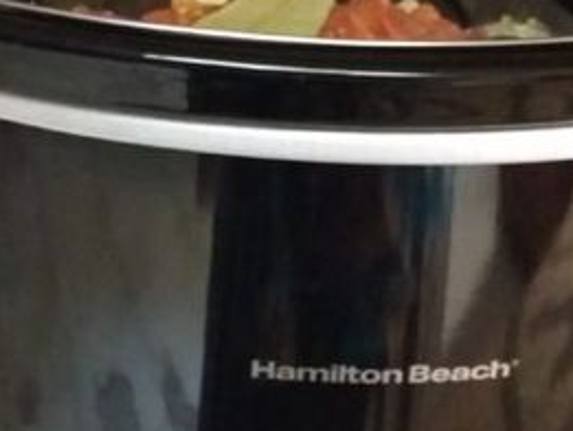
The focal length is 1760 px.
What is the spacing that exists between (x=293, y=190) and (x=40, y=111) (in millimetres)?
75

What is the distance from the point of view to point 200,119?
0.49 metres

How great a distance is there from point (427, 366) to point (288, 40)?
0.37 ft

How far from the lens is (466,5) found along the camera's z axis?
2.38 feet

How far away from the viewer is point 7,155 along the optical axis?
52 centimetres

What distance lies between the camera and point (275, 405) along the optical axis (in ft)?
1.74

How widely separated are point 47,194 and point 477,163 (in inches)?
5.0

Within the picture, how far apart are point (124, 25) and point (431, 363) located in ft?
0.45

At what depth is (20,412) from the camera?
564 mm

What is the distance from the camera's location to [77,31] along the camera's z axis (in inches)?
18.6

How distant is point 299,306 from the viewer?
515 mm

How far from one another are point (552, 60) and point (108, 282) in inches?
5.9

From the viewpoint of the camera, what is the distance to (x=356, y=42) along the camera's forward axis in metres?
0.48

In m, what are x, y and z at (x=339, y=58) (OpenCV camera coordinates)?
(0.01, -0.04, 0.46)

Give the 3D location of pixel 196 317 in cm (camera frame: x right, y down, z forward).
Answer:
(-3, 3, 52)

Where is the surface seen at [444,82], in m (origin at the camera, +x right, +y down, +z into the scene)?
(0.04, -0.03, 0.46)

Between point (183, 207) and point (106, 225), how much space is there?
0.09 ft

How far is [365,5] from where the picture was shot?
2.30 ft
